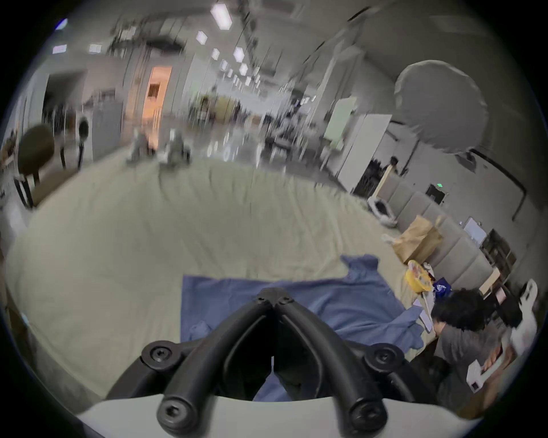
Camera-to-pixel [145, 284] range? No need to be exact.
About 23 centimeters from the camera.

In this image, which is closer: pixel [173, 325] or pixel [213, 197]?
The closer one is pixel [173, 325].

How far is pixel [208, 279] from where the picture was taken? No need to be exact.
Maybe 30 centimeters.

